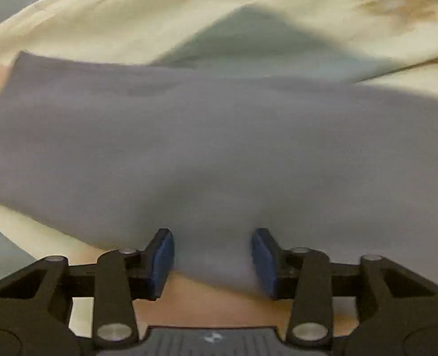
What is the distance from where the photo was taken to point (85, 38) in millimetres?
234

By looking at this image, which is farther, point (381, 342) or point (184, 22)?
point (184, 22)

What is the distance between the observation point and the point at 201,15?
0.231 m

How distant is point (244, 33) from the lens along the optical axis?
0.730 ft

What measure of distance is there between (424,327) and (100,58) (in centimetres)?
25.0

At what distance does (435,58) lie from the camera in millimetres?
221

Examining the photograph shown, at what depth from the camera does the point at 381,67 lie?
212 mm

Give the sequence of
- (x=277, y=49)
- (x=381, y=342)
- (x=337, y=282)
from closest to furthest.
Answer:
(x=381, y=342)
(x=337, y=282)
(x=277, y=49)

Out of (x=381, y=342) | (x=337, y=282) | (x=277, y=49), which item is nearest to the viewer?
(x=381, y=342)

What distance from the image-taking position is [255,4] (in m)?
0.229

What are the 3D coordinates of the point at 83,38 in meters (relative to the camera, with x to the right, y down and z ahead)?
(-0.108, -0.110, 0.234)

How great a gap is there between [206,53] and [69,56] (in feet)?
0.358

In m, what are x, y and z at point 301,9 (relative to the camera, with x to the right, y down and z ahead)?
(0.064, -0.128, 0.227)

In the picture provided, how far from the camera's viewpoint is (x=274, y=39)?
22.2 centimetres

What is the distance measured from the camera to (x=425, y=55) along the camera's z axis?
216mm

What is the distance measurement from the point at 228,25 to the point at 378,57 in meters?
0.114

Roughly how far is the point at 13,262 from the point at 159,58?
6.53 inches

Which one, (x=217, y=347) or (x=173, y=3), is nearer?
(x=217, y=347)

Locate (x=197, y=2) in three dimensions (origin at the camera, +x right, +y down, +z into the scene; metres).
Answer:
(-0.017, -0.138, 0.237)

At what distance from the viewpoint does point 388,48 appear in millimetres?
218

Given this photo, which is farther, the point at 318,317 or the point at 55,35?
the point at 55,35

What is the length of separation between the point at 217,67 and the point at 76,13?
134 mm
